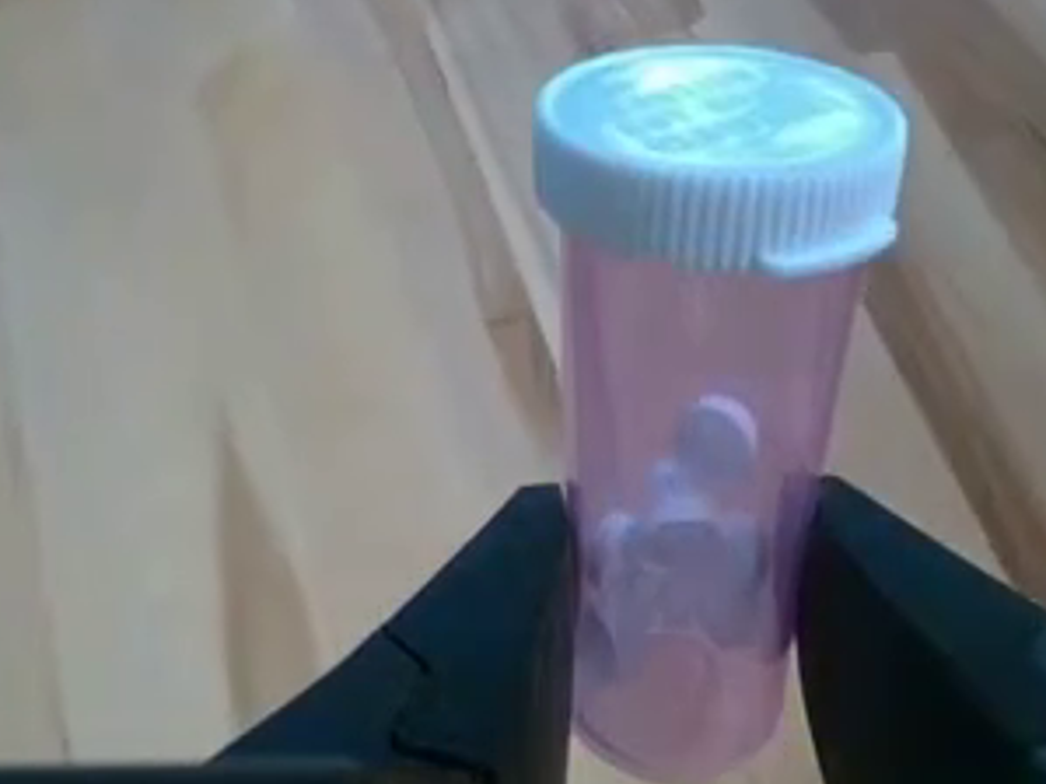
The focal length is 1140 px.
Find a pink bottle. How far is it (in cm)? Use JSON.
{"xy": [718, 152], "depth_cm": 8.0}
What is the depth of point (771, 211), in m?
0.078
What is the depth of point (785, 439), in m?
0.090
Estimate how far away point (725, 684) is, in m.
0.101
